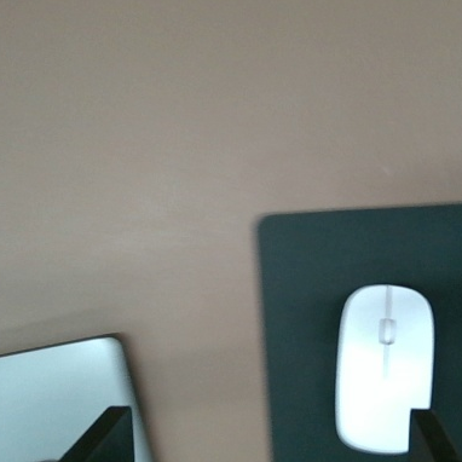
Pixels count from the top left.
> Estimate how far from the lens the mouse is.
28.0 cm
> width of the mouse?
5.8 cm
